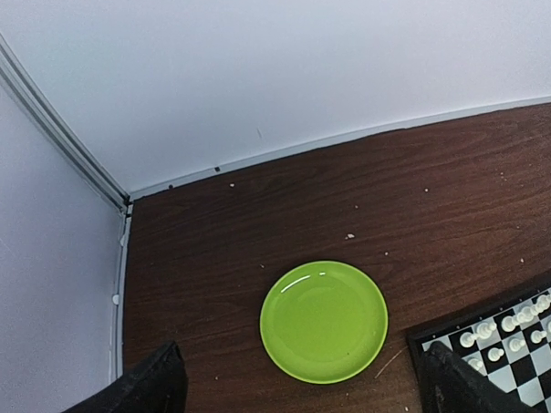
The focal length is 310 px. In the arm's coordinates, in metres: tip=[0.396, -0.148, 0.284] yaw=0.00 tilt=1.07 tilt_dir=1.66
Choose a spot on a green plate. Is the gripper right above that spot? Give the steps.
Green plate: pixel (323, 319)
Going straight down, the gripper lands at: (340, 387)
Gap right in the picture ≈ -0.017 m
Gap up in the picture ≈ 0.084 m
Picture right, in the arm's axes = (cos(yaw), sin(yaw)) = (cos(0.00), sin(0.00)) = (1.000, 0.000)
Picture up, in the arm's axes = (-sin(yaw), cos(yaw)) = (0.000, 1.000)
Move = gap right * picture right + gap up * picture up = -0.017 * (1.000, 0.000) + 0.084 * (0.000, 1.000) = (-0.017, 0.084) m
Target = tip + move = (0.396, -0.148) + (-0.017, 0.084) = (0.379, -0.064) m
Length of the move = sqrt((-0.017)^2 + 0.084^2) = 0.086 m
Lined up (within 0.02 m)? 0.086 >= 0.02, so no
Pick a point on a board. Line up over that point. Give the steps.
Board: pixel (542, 374)
Going straight down, the gripper lands at: (340, 387)
Gap right in the picture ≈ 0.247 m
Gap up in the picture ≈ -0.028 m (measured parallel to the ground, though from here the point appears above the landing spot)
Picture right, in the arm's axes = (cos(yaw), sin(yaw)) = (cos(0.00), sin(0.00)) = (1.000, 0.000)
Picture up, in the arm's axes = (-sin(yaw), cos(yaw)) = (0.000, 1.000)
Move = gap right * picture right + gap up * picture up = 0.247 * (1.000, 0.000) + (-0.028) * (0.000, 1.000) = (0.247, -0.028) m
Target = tip + move = (0.396, -0.148) + (0.247, -0.028) = (0.643, -0.176) m
Length of the move = sqrt(0.247^2 + (-0.028)^2) = 0.249 m
Lined up before moving (within 0.02 m)? 0.249 >= 0.02, so no
